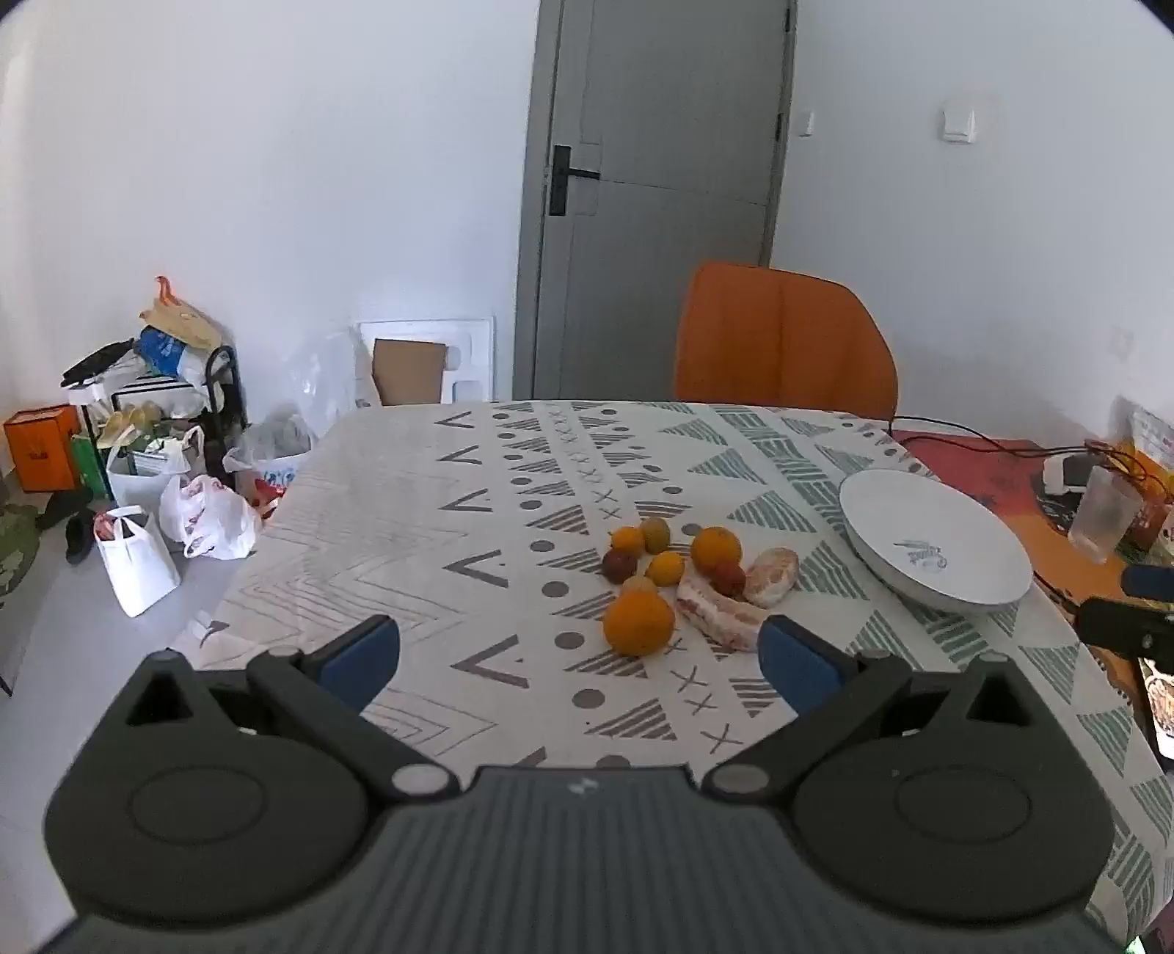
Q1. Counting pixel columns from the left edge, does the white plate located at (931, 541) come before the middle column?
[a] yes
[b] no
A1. b

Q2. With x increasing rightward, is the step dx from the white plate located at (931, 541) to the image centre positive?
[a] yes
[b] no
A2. b

